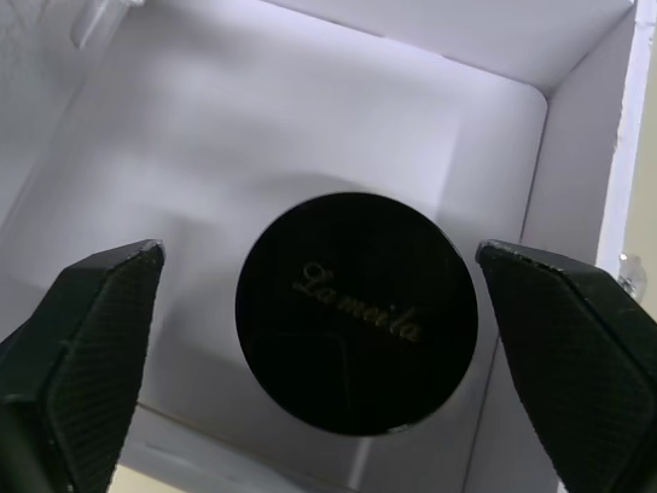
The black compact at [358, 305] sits 8.4 cm from the camera.
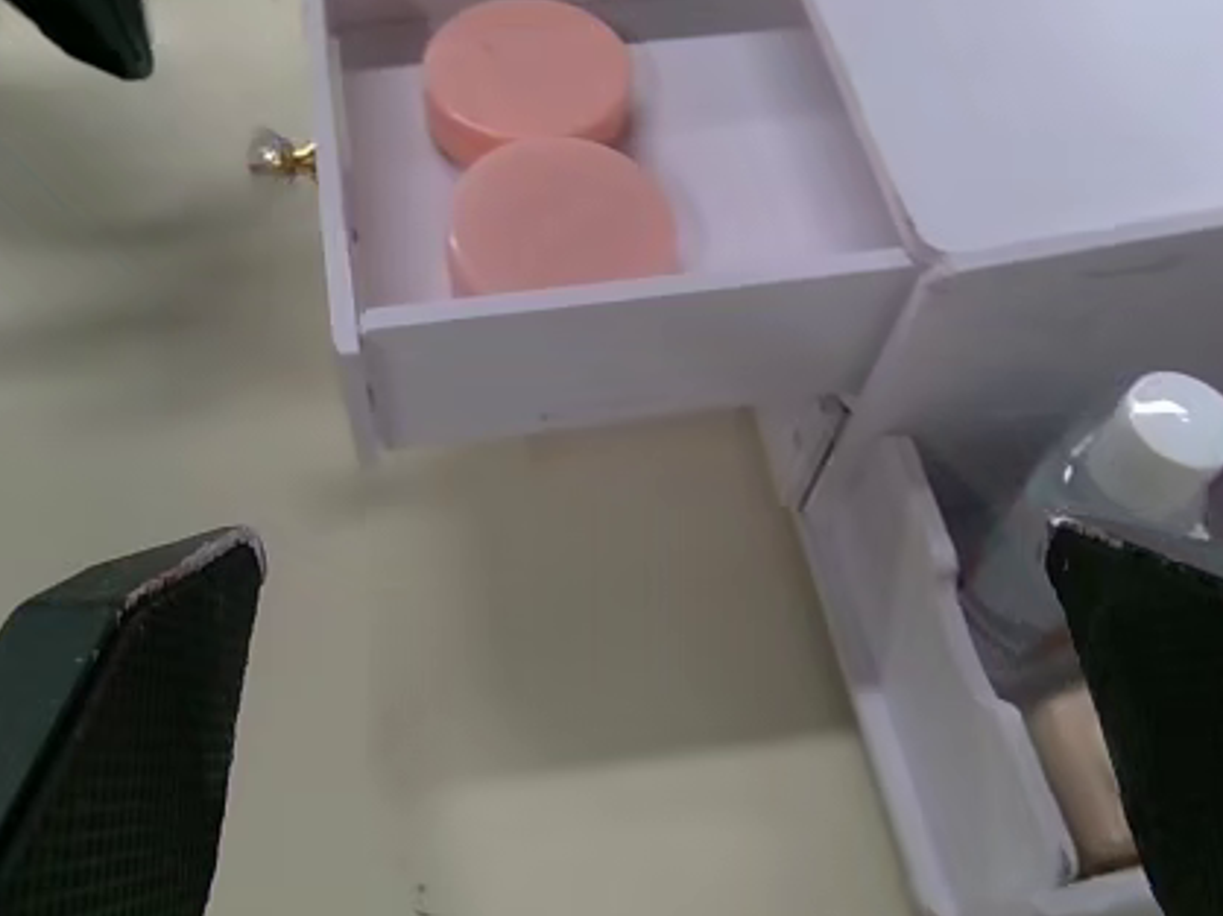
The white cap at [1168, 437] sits 21.5 cm from the camera.
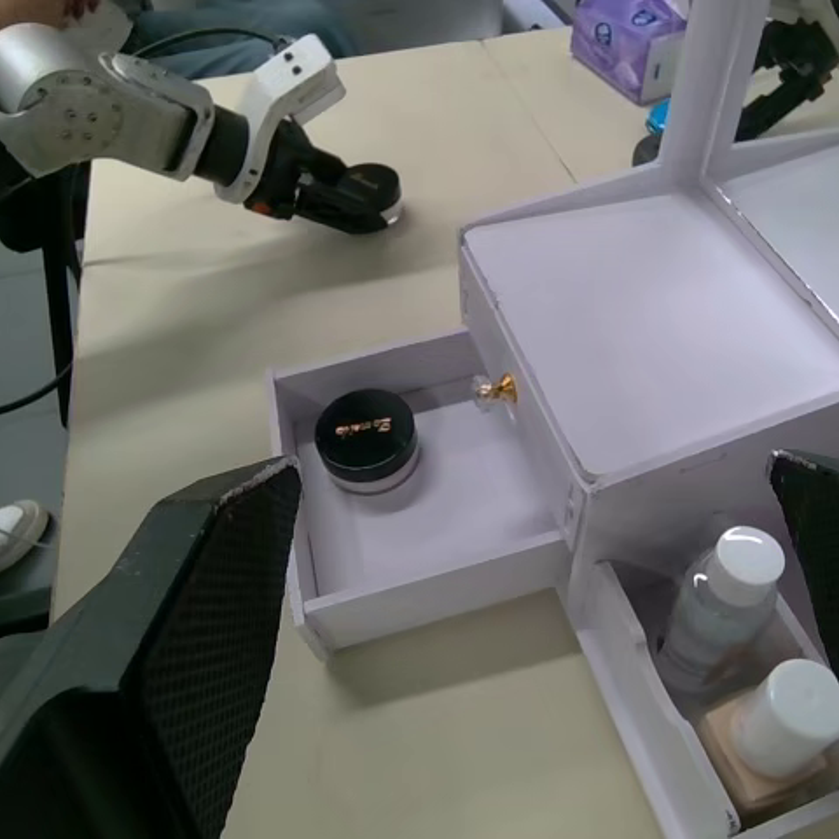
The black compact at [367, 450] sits 34.5 cm from the camera.
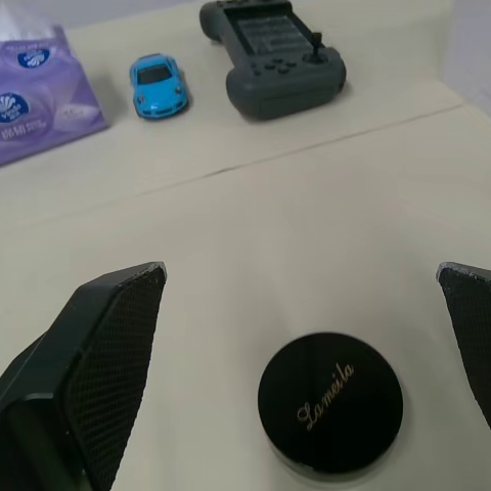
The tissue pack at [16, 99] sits 30.3 cm from the camera.
